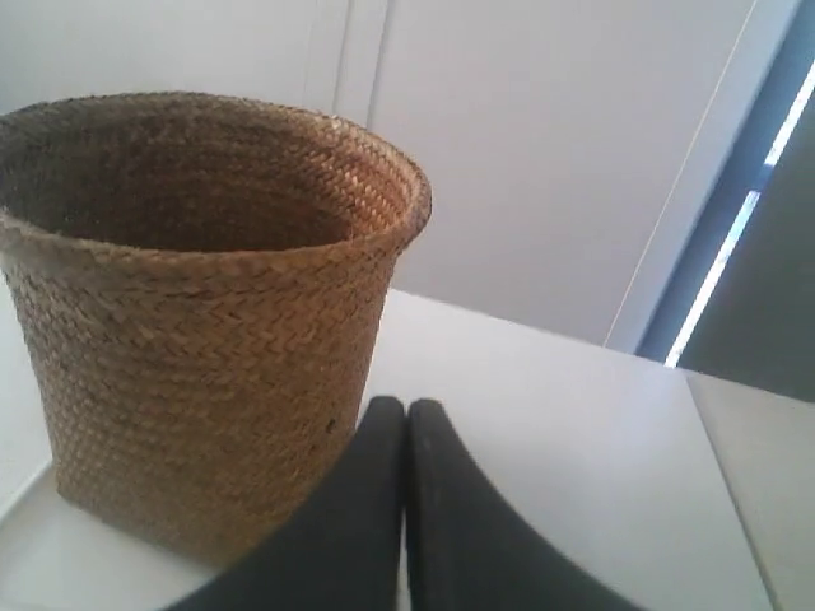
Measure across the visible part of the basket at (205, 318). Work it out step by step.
Physical size ≈ 29.6 cm
Opposite edges: (92, 512), (238, 99)
Size in the image = sqrt((238 - 92)^2 + (512 - 99)^2) = 438 px
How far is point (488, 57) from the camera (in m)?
0.939
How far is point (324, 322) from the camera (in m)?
0.321
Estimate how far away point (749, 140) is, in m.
0.885
